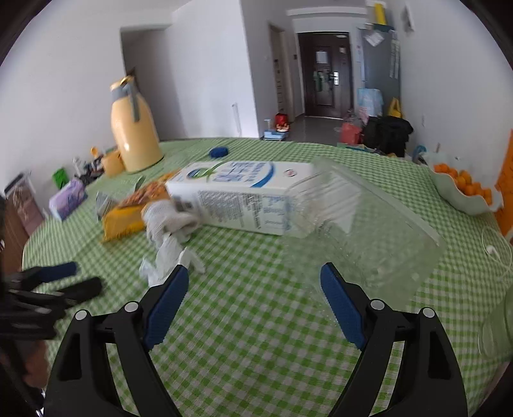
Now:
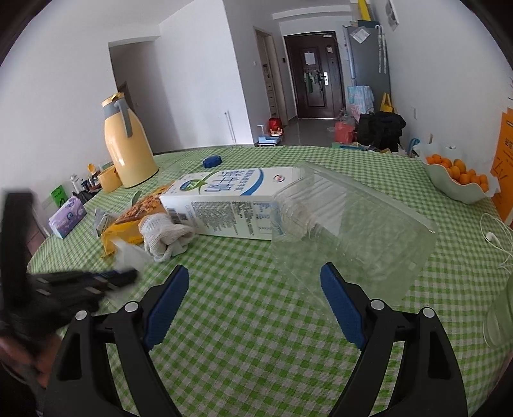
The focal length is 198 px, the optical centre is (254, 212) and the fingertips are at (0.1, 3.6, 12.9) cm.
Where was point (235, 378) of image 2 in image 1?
[235, 374]
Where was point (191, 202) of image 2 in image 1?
[198, 190]
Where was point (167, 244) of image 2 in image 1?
[170, 232]
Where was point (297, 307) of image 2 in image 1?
[301, 305]
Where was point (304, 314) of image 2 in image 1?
[307, 312]
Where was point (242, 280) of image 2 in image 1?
[246, 274]
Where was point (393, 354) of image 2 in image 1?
[392, 357]
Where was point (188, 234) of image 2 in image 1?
[192, 224]
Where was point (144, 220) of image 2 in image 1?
[147, 207]
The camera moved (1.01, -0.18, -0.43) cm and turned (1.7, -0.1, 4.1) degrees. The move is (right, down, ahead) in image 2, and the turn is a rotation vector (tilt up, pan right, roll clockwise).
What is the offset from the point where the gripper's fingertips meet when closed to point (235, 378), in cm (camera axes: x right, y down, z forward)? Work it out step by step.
Match in image 1: (235, 374)
Lens distortion: too large to triangulate
Depth by eye ≈ 12.6 cm
Right of the camera ≈ -1.7 cm
Down from the camera ≈ 14.6 cm
Offset = (right, down, depth) − fingertips = (-1.7, 14.6, 12.6) − (0.1, 3.6, 12.9) = (-1.8, 11.0, -0.3) cm
Would the fingertips close on that exact spot? no
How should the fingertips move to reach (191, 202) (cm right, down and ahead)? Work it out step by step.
Match in image 1: (198, 190)
Lens distortion: small
Without the rotation = (198, 190) rotated by (-1.7, 0.1, -4.1) degrees = (197, 200)
Disparity in x = 197 − 191 = 6 px, too small to triangulate
Depth by eye ≈ 25.7 cm
Right of the camera ≈ -8.5 cm
Down from the camera ≈ -1.3 cm
Offset = (right, down, depth) − fingertips = (-8.5, -1.3, 25.7) − (0.1, 3.6, 12.9) = (-8.6, -4.9, 12.8) cm
Would the fingertips close on that exact spot? no
